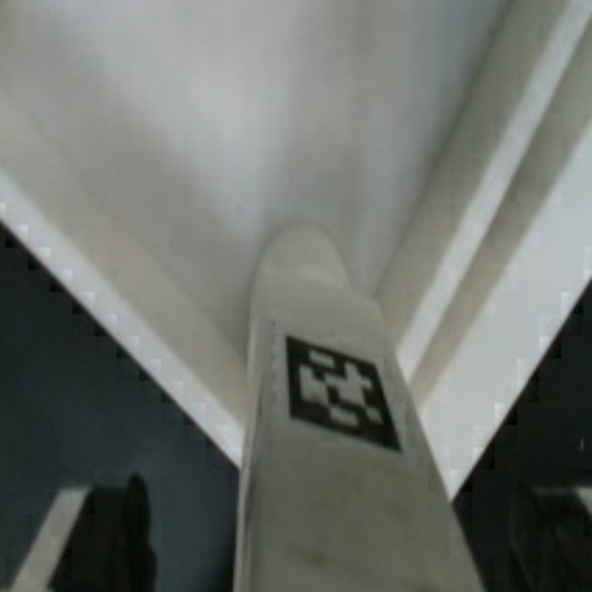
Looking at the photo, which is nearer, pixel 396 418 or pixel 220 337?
pixel 396 418

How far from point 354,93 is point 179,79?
5.3 cm

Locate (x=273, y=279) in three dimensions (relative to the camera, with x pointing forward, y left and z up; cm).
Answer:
(11.1, 0.6, 0.2)

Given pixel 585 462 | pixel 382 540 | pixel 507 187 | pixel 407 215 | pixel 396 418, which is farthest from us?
pixel 585 462

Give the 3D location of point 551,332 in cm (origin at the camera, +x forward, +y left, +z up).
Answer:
(12.5, -7.3, -0.6)

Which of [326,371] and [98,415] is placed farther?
[98,415]

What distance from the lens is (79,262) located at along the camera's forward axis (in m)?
0.11

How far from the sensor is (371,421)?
3.14 inches

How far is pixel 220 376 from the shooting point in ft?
0.43

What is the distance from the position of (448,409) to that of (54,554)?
0.10 meters

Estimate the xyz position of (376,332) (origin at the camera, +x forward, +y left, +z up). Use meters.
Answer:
(0.105, -0.019, -0.005)

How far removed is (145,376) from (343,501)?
10.4 centimetres

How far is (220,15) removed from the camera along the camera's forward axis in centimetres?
12.7

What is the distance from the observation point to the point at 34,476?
0.507 feet

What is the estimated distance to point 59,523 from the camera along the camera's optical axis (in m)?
0.07

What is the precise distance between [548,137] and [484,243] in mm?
23

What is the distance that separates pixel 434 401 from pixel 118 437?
106 millimetres

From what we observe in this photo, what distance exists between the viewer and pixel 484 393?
0.418ft

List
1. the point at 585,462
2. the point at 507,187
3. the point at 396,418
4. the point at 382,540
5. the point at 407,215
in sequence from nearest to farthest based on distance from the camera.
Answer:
the point at 382,540
the point at 396,418
the point at 507,187
the point at 407,215
the point at 585,462

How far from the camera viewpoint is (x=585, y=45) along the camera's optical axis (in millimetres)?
118

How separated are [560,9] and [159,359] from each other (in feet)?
0.38

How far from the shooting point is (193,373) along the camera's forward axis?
120mm

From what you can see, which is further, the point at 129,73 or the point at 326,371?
the point at 129,73
